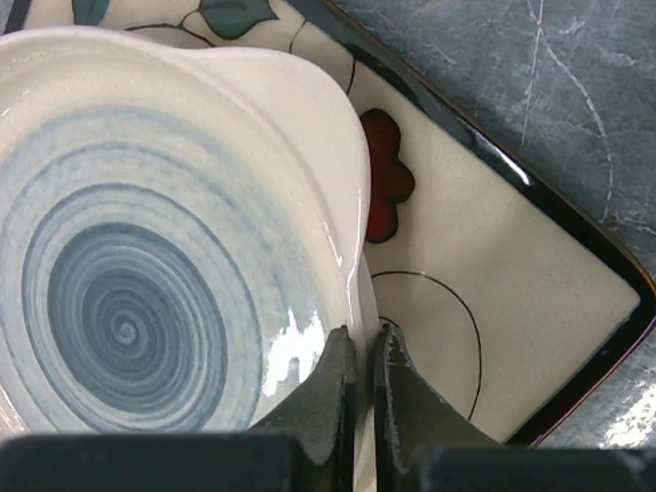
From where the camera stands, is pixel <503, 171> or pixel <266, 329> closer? pixel <503, 171>
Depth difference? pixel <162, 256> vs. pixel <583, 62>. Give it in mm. 41 mm
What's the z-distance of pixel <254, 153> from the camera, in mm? 151 mm
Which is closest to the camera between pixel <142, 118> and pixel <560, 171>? pixel <560, 171>
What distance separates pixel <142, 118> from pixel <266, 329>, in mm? 73 mm
